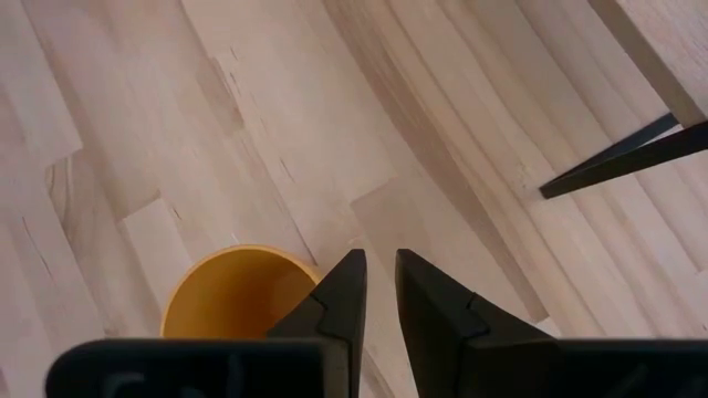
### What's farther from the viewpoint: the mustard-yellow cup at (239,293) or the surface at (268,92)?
surface at (268,92)

